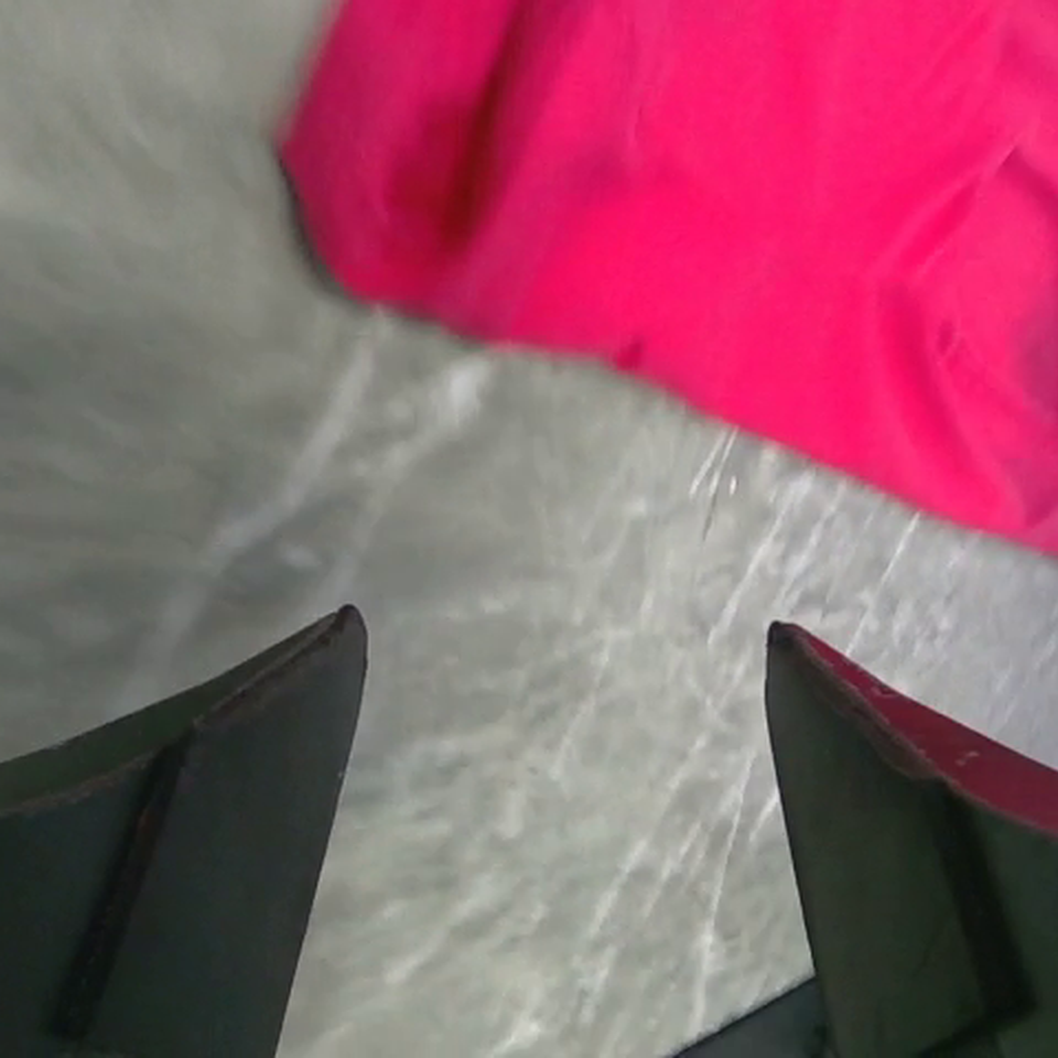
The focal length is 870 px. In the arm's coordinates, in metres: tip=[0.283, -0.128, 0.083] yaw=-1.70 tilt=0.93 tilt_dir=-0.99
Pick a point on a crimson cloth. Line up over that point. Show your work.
Crimson cloth: at (895, 232)
Spot straight below the gripper: (342, 535)
Gap right in the image ≈ 0.216 m
Gap up in the image ≈ 0.068 m
Image right, in the arm's axes = (cos(yaw), sin(yaw)) = (cos(-1.70), sin(-1.70)) = (-0.129, -0.992)
Image up, in the arm's axes = (-sin(yaw), cos(yaw)) = (0.992, -0.129)
Move = gap right × image right + gap up × image up = 0.216 × (-0.129, -0.992) + 0.068 × (0.992, -0.129) = (0.040, -0.223) m
New position = tip + move = (0.283, -0.128) + (0.040, -0.223) = (0.323, -0.351) m
Length of the move = √(0.040² + (-0.223)²) = 0.227 m
Lined up to begin with (within 0.02 m)? 0.227 ≥ 0.02, so no
